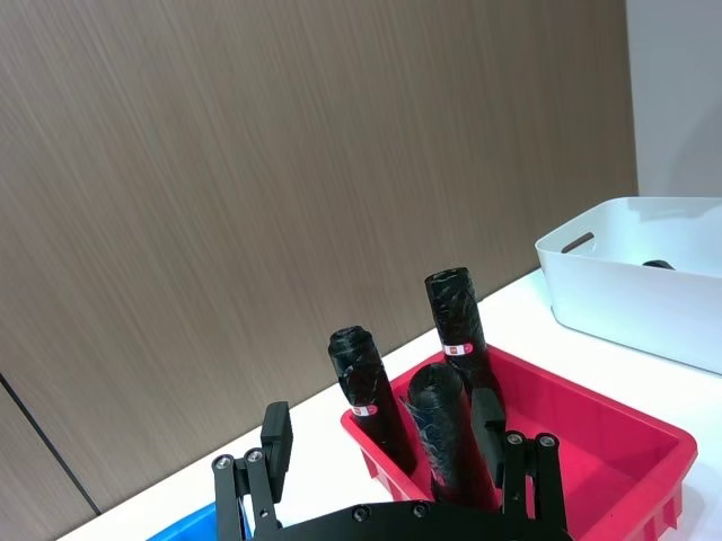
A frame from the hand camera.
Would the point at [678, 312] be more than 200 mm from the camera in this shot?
yes
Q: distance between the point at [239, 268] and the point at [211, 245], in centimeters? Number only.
4.4
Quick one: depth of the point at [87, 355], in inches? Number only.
19.0
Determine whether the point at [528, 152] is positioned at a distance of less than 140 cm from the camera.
yes
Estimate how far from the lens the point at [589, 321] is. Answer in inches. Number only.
21.2
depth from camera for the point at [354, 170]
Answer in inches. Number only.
23.1
